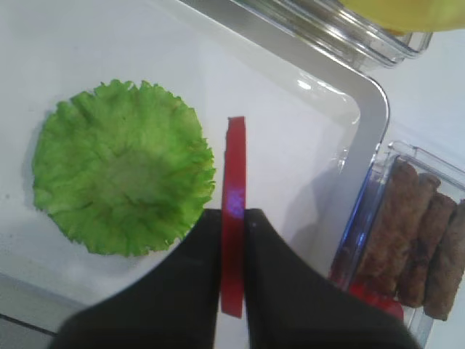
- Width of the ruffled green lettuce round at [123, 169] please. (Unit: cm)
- 11.2 centimeters
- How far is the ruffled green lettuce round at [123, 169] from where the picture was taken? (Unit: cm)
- 23.5 centimeters
